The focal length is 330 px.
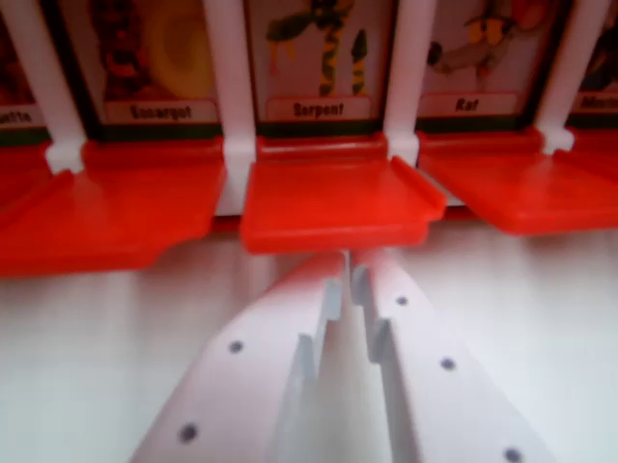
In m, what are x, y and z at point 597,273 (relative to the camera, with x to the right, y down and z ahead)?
(0.072, 0.013, 0.085)

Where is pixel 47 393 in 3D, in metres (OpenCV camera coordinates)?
(-0.057, 0.037, 0.072)

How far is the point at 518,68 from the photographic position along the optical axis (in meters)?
0.07

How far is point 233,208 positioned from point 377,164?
31 millimetres

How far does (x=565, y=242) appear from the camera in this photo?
0.09 m

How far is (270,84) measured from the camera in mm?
64

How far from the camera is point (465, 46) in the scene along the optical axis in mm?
63

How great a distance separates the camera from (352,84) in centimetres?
6.5

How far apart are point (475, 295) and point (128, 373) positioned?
0.08 metres

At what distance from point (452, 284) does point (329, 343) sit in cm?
3.3

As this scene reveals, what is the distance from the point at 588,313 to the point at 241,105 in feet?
0.31

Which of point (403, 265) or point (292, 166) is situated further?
point (403, 265)

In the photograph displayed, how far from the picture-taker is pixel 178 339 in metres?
0.08

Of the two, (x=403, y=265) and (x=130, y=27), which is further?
(x=403, y=265)

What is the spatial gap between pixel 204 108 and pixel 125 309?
4.9cm

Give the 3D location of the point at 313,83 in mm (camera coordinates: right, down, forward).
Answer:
(0, -27, 64)

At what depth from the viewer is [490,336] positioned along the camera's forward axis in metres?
0.08

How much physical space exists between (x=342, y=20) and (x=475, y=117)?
0.03 m

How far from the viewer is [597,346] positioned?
0.08 metres

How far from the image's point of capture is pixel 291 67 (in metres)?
0.06
